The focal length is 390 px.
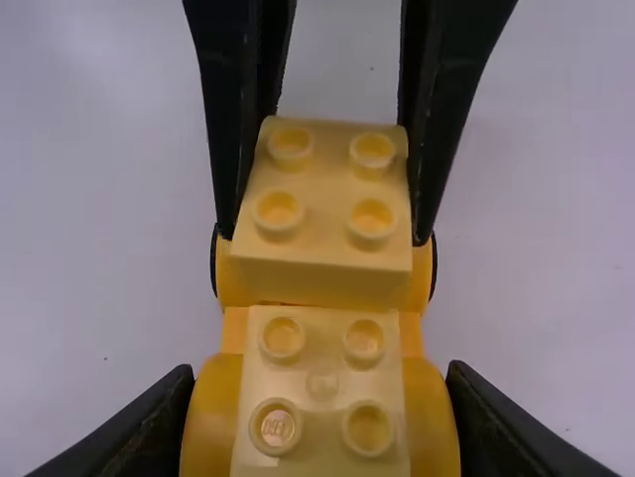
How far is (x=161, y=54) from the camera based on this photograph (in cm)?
18.1

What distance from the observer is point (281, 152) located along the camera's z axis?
3.17 inches

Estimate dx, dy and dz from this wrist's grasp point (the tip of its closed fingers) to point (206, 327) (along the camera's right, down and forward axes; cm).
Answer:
(-3.4, -0.9, 2.3)

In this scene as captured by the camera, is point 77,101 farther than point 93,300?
Yes

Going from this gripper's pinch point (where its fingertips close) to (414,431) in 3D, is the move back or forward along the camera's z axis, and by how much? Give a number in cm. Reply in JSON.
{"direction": "back", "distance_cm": 2.1}

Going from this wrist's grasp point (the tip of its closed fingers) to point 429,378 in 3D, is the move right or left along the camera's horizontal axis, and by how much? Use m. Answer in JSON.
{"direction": "right", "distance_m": 0.022}

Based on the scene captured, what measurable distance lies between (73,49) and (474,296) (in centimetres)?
20.5

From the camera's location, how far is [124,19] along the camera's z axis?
19.3cm

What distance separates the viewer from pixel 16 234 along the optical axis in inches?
5.18

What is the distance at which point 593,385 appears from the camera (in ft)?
0.368

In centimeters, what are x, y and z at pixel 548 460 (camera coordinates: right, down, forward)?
(3.2, 3.0, 5.4)

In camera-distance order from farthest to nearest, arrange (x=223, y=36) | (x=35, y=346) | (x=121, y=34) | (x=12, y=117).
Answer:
(x=121, y=34) > (x=12, y=117) > (x=35, y=346) > (x=223, y=36)

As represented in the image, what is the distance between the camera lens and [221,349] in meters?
0.088

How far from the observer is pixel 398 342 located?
3.03 inches

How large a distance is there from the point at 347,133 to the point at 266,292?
1.49 inches

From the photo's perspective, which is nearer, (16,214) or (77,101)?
(16,214)

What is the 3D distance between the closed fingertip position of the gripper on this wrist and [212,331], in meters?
0.040

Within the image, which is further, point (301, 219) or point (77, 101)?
point (77, 101)

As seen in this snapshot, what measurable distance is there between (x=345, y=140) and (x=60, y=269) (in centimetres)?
10.4

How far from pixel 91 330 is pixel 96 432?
0.062 m

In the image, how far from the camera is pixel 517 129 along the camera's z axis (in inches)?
6.42

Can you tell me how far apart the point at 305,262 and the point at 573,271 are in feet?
0.351

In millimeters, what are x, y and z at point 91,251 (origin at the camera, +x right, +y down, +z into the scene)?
(-76, 3, 129)

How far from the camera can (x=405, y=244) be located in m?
0.073

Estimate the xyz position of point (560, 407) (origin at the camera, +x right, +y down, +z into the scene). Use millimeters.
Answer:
(68, 47, 109)

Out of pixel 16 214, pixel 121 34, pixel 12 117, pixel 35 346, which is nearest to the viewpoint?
pixel 35 346

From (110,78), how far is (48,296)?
103 mm
